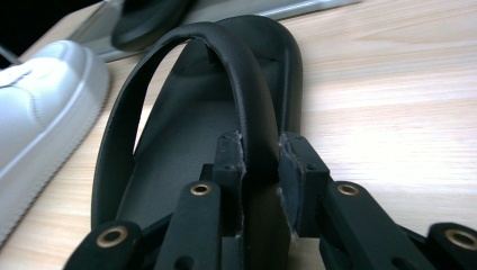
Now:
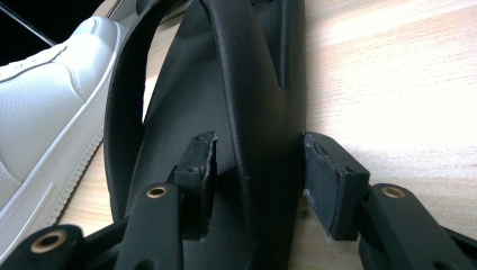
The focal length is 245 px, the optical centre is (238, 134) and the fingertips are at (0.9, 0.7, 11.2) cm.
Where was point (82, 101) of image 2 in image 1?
[41, 129]
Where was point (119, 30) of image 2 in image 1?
[91, 58]
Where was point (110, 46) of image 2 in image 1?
[78, 74]
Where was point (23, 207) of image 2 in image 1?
out of view
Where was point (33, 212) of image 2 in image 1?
out of view
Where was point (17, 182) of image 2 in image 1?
out of view
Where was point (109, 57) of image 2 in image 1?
[76, 85]
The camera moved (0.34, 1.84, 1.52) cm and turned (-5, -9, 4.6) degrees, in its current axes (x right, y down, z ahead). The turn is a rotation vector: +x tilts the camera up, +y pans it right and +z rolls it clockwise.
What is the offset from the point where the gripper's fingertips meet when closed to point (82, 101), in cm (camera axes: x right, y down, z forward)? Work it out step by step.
Match in image 1: (41, 129)
Lens distortion: small
Without the rotation = (41, 129) rotated by (5, 9, -4.6) degrees = (97, 122)
Parallax in y = 122 - 101 = 21 px
Pixels from centre = 122 - 134 = -12 px
Depth = (focal length · move down - pixels from centre · move ahead) / parallax = (245 · 1.84 - (-12) · 1.52) / 21 = (450.8 - (-18.24)) / 21 = 469.04 / 21 = 22.3 cm
Right of the camera = (x - centre x) · depth / focal length = (82 - 238) · 22.3 / 245 = -14.2 cm
Down from the camera = (y - centre y) · depth / focal length = (101 - 134) · 22.3 / 245 = -3.0 cm
Offset = (right, down, depth) - fingertips = (-14.2, -3.0, 22.3) - (0.9, 0.7, 11.2) = (-15.1, -3.7, 11.1) cm
If I closed now, would that point be between the fingertips? no
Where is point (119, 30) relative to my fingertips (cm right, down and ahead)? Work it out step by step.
Match in image 1: (91, 58)
Lens distortion: small
Without the rotation = (91, 58) rotated by (5, 9, -4.6) degrees = (130, 51)
Parallax in y = 51 - 30 = 21 px
Pixels from centre = 51 - 134 = -83 px
Depth = (focal length · move down - pixels from centre · move ahead) / parallax = (245 · 1.84 - (-83) · 1.52) / 21 = (450.8 - (-126.16)) / 21 = 576.96 / 21 = 27.5 cm
Right of the camera = (x - centre x) · depth / focal length = (119 - 238) · 27.5 / 245 = -13.4 cm
Down from the camera = (y - centre y) · depth / focal length = (30 - 134) · 27.5 / 245 = -11.7 cm
Offset = (right, down, depth) - fingertips = (-13.4, -11.7, 27.5) - (0.9, 0.7, 11.2) = (-14.3, -12.4, 16.3) cm
If I closed now, would that point be between the fingertips? no
